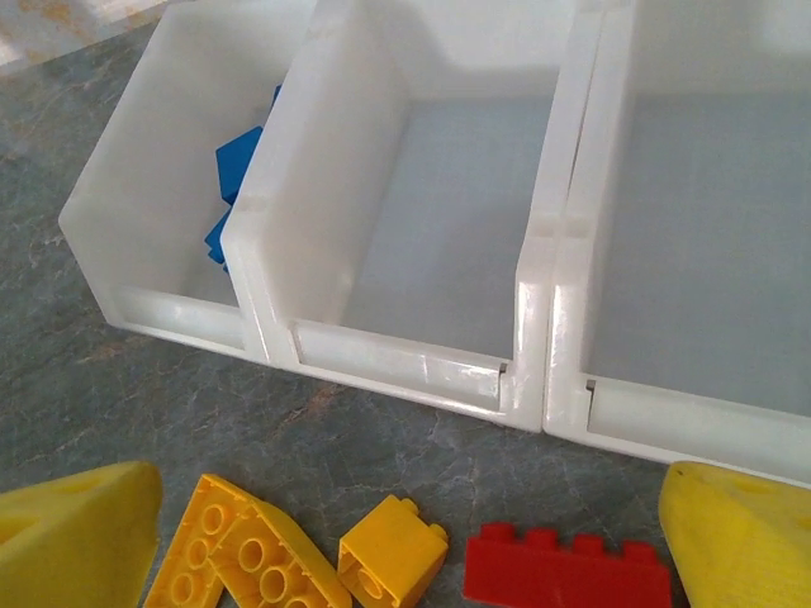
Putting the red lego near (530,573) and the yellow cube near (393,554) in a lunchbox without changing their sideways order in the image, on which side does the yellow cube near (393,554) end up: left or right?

left

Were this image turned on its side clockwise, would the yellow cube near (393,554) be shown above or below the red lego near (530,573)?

above

